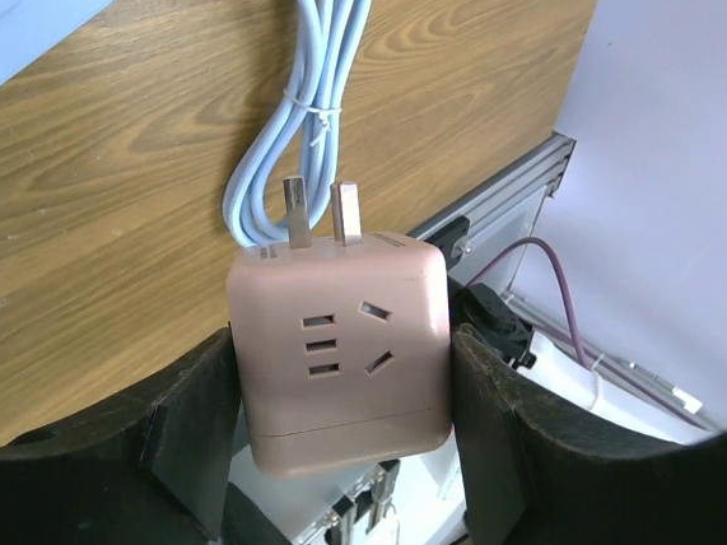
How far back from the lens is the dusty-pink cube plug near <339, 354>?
roughly 123 mm
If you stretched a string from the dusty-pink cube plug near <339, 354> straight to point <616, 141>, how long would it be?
roughly 597 mm
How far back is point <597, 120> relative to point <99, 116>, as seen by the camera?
roughly 387 mm
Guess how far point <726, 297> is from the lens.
roughly 603 mm
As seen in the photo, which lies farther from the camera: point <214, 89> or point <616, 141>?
point <616, 141>
